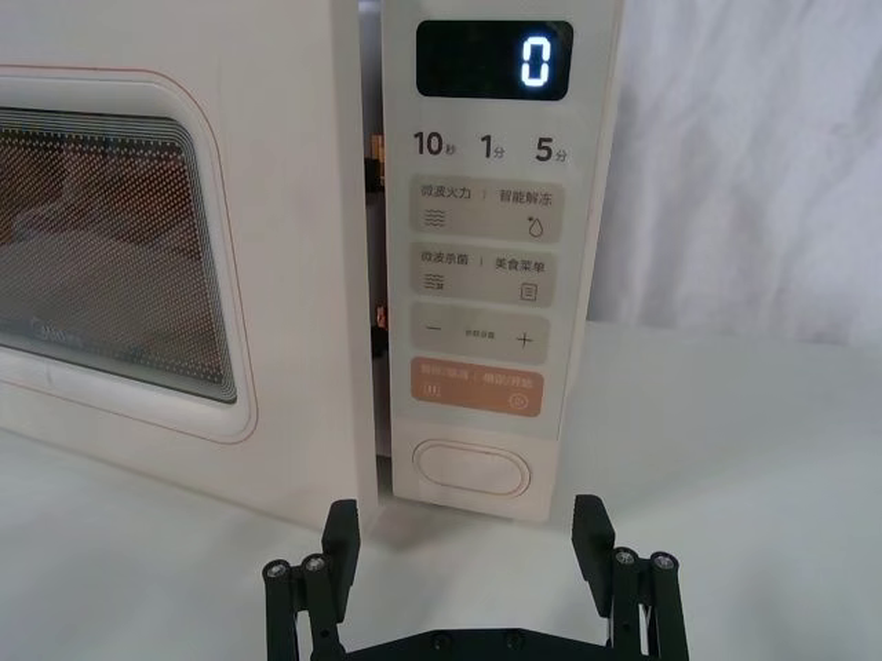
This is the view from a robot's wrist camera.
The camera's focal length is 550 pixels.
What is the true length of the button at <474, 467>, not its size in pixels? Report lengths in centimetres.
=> around 5.7 centimetres
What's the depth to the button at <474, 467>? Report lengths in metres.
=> around 0.261 metres
